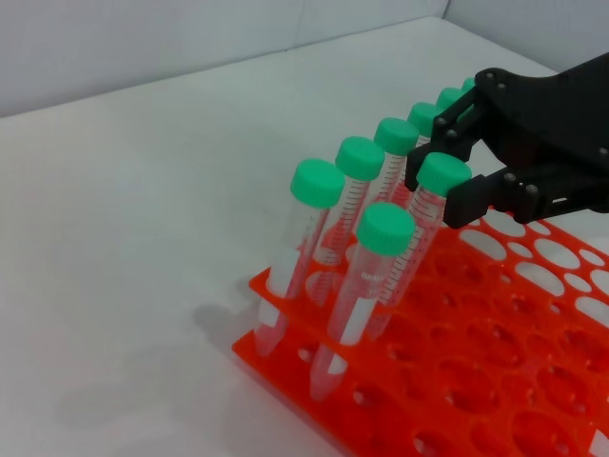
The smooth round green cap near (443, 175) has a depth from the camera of 235 mm.
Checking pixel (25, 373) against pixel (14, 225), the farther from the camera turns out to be pixel (14, 225).
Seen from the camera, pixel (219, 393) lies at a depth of 273 mm.
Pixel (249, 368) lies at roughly 289 mm from the camera.
